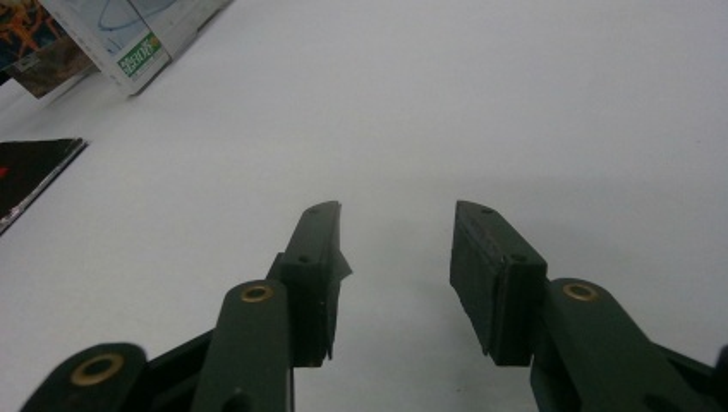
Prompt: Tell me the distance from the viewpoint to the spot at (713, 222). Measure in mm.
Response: Around 116 mm

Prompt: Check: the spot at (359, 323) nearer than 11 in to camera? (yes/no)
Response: Yes

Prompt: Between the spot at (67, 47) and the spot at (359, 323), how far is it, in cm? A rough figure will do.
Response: Around 38 cm

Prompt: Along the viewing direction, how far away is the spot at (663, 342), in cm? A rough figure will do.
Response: Around 10 cm

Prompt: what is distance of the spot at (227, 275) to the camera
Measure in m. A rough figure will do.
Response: Around 0.16 m

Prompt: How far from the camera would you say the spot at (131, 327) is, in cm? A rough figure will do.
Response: Around 16 cm

